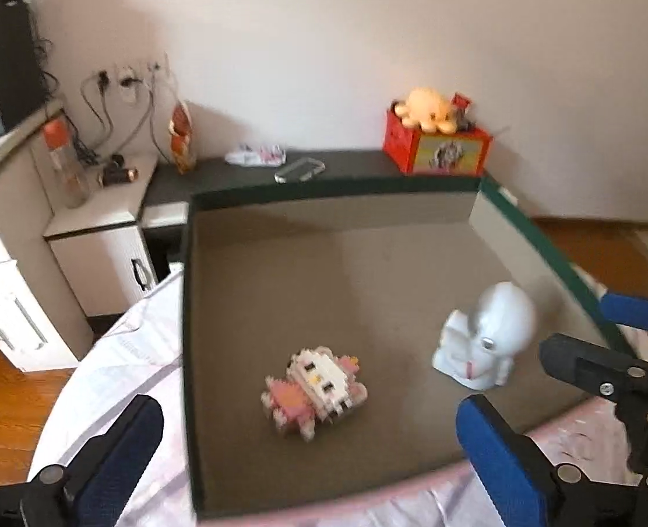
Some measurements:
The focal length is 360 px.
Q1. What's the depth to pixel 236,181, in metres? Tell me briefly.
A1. The z-distance from the camera to pixel 236,181 is 1.016m.

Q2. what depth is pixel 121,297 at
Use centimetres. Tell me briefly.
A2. The depth of pixel 121,297 is 97.9cm.

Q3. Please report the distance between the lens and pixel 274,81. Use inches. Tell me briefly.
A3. The depth of pixel 274,81 is 40.6in.

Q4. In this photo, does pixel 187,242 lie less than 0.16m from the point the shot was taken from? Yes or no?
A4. no

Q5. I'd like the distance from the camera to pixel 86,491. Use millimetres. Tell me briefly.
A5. Pixel 86,491 sits 53mm from the camera.

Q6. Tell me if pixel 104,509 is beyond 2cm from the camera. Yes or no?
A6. yes

